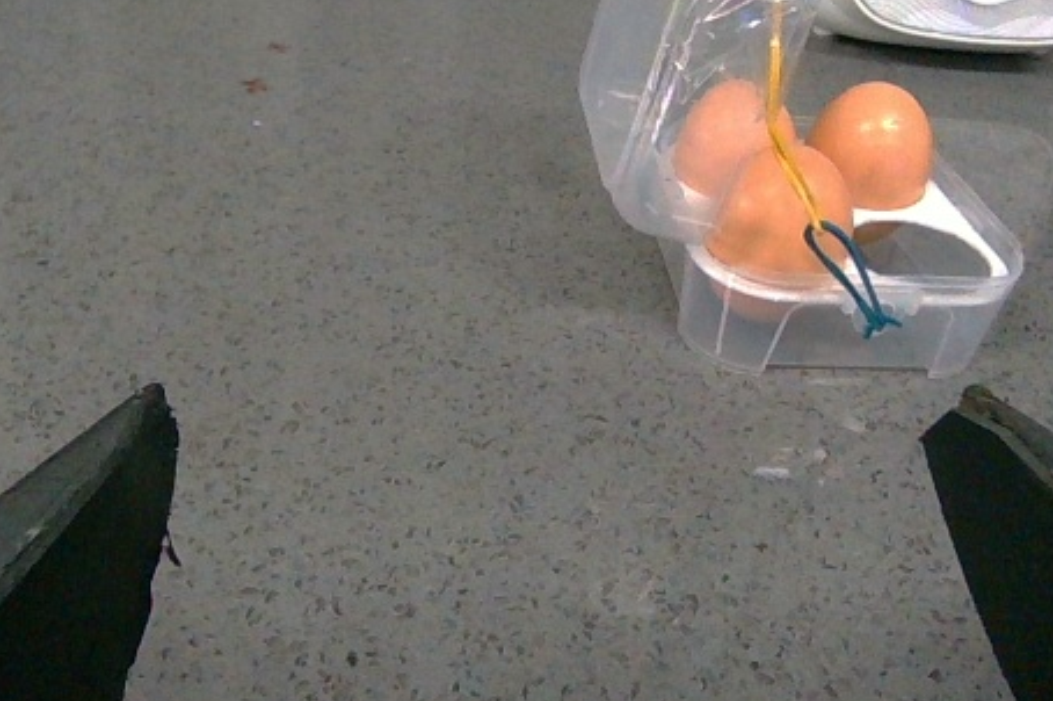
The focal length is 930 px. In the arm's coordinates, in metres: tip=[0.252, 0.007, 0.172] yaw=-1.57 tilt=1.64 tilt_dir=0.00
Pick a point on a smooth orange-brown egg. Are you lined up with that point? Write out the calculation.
Smooth orange-brown egg: pixel (757, 235)
Where the gripper would land if it went straight down: below the picture
Error right in the picture: about 0.073 m
Error up in the picture: about 0.148 m
Picture right, in the arm's axes = (cos(yaw), sin(yaw)) = (cos(-1.57), sin(-1.57)) = (0.001, -1.000)
Picture up, in the arm's axes = (-sin(yaw), cos(yaw)) = (1.000, 0.001)
Move = error right * picture right + error up * picture up = 0.073 * (0.001, -1.000) + 0.148 * (1.000, 0.001) = (0.148, -0.073) m
Target = tip + move = (0.252, 0.007) + (0.148, -0.073) = (0.400, -0.066) m
Distance to move = sqrt(0.148^2 + (-0.073)^2) = 0.165 m
Lined up (within 0.02 m)? 0.165 >= 0.02, so no
